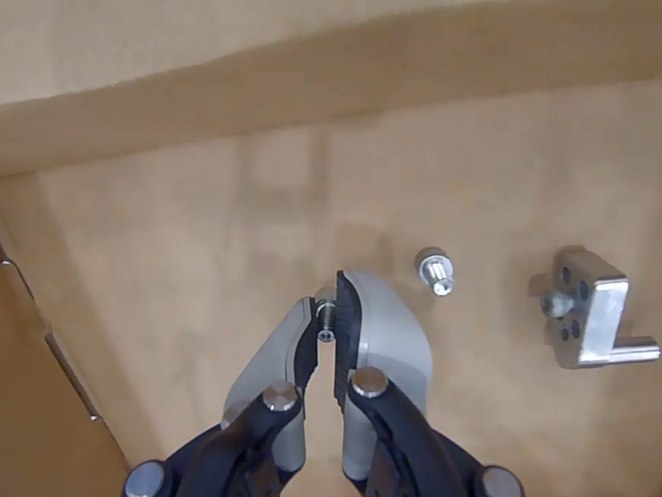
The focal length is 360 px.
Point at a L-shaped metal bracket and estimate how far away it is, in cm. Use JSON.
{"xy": [591, 318], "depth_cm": 11.6}
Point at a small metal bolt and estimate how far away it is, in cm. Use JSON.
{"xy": [327, 320], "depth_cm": 12.3}
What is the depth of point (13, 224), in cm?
14.3
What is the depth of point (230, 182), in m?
0.128
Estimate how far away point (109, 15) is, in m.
0.054
